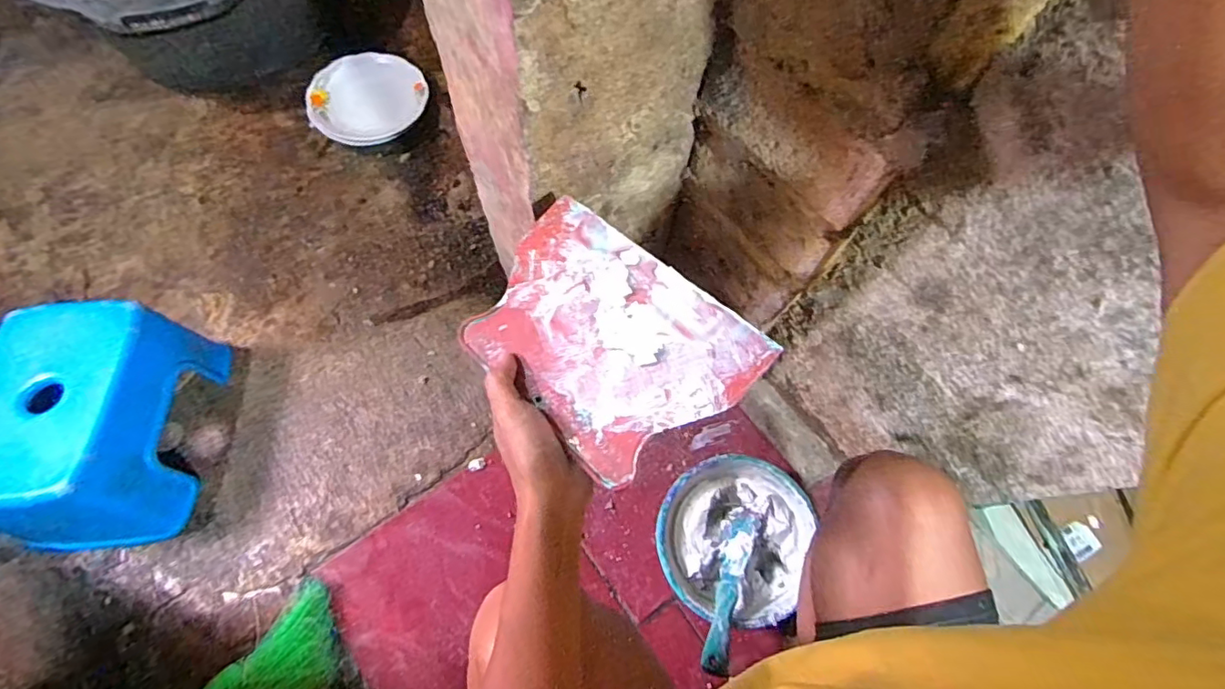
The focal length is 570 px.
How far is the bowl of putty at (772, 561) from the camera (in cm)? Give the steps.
Opposite edges: (735, 453), (735, 628)
Physical size across the view ≈ 22.5 cm
Apparent size = 628 − 453 = 175 px
Distance = focal length × physical size / apparent size = 570 × 22.5 / 175 = 73.3 cm
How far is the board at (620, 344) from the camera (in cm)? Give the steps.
Opposite edges: (516, 248), (733, 407)
Physical size across the view ≈ 19.1 cm
Apparent size = √((733 − 516)² + (407 − 248)²) = 269 px
Distance = focal length × physical size / apparent size = 570 × 19.1 / 269 = 40.5 cm
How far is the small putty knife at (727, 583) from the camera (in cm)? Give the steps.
Opposite edges: (746, 509), (709, 675)
Physical size across the view ≈ 20.6 cm
Apparent size = √((746 − 709)² + (675 − 509)²) = 170 px
Distance = focal length × physical size / apparent size = 570 × 20.6 / 170 = 69.1 cm
